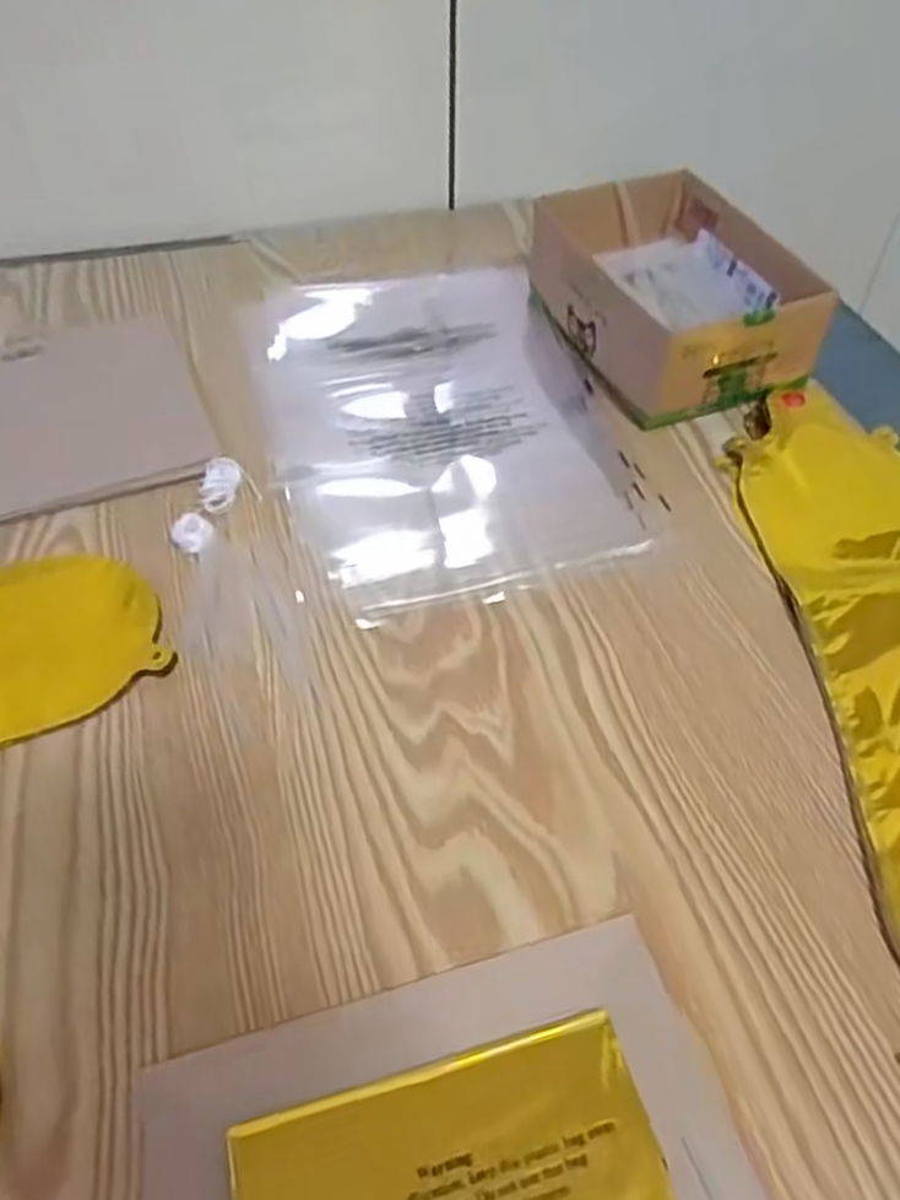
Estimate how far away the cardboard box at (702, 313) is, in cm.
58.9
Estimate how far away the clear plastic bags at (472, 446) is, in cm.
56.3
